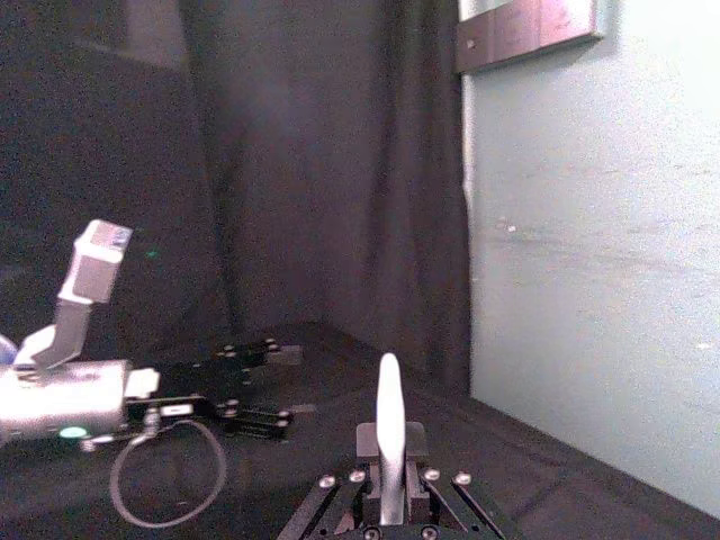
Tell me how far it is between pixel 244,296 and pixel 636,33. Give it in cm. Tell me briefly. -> approx 71.4 cm
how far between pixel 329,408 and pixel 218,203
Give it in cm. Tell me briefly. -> I'd say 39.1 cm.
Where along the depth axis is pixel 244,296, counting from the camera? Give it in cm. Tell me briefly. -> That's 78.3 cm.
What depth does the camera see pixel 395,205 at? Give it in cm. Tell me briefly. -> Pixel 395,205 sits about 83.4 cm away.
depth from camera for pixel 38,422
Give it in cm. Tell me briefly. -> 31.3 cm.
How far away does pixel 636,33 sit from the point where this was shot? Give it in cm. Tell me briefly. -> Estimated at 60.3 cm.
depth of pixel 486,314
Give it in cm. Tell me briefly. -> I'd say 92.1 cm.
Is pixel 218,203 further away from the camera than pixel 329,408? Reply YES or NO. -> YES
